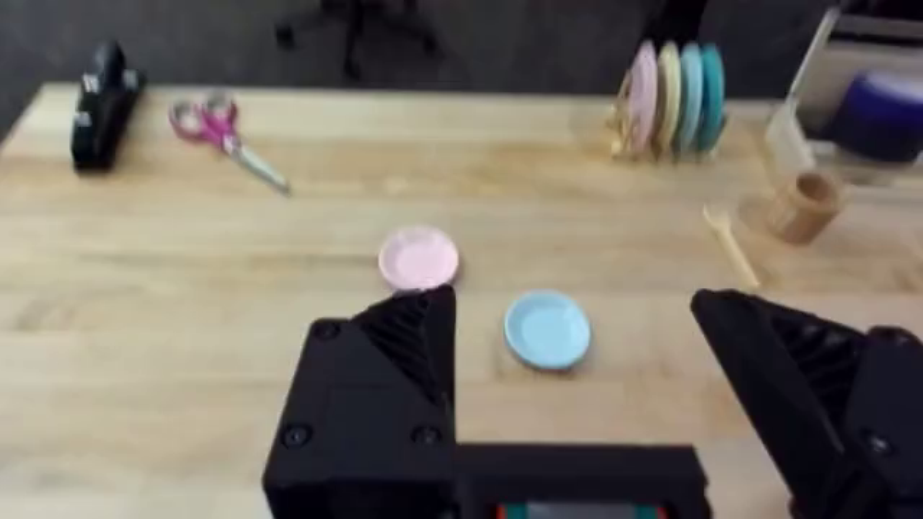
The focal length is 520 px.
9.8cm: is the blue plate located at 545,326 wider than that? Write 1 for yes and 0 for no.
0
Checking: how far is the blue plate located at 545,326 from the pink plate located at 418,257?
14.3cm
